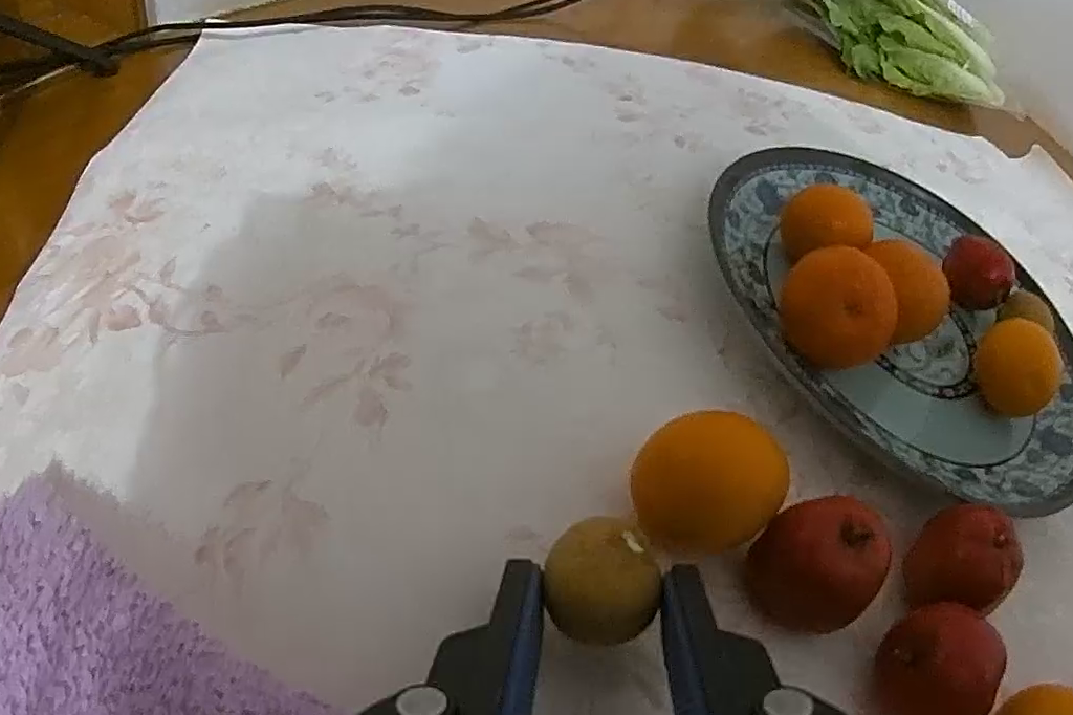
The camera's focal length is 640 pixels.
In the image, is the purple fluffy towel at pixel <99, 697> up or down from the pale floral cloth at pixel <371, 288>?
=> Down.
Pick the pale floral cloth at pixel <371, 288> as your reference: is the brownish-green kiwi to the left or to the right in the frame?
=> Right.
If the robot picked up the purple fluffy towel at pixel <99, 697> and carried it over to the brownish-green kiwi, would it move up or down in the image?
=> Up.
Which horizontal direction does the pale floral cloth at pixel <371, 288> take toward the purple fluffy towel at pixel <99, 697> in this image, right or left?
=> Left.
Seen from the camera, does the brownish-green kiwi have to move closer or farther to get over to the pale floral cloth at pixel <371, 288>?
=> Farther.
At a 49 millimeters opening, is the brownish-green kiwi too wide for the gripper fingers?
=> No.
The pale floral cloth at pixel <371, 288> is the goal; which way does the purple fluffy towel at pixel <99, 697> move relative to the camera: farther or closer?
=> Farther.
